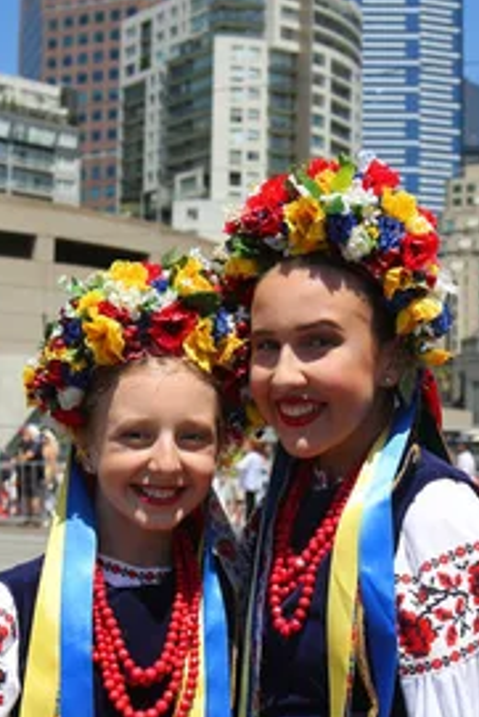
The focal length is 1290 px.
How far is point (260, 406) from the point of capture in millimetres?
2102

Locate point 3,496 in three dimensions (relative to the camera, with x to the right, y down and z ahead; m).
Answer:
(-4.89, 2.86, 26.81)

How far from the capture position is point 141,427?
2117 millimetres

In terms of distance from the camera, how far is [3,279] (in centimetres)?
6803

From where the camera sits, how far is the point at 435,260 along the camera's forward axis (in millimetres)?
2102

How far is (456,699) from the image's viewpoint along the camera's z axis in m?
1.88

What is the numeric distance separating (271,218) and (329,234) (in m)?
0.12

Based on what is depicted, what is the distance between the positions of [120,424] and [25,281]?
222 feet

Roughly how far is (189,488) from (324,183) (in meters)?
0.54

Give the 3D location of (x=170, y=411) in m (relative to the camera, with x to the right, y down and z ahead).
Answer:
(-0.11, 0.09, 2.13)

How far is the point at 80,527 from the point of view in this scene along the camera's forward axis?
7.08 feet

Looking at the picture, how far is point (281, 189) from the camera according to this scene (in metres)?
2.13

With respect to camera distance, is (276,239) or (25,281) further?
(25,281)

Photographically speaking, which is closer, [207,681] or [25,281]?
[207,681]

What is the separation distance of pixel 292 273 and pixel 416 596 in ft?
1.82

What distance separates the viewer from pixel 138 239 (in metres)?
73.3

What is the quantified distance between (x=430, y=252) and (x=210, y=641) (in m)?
0.72

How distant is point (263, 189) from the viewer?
7.13 ft

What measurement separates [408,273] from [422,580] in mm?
490

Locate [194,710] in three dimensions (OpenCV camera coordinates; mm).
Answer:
(-72, 557, 2009)

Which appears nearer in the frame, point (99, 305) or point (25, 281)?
point (99, 305)
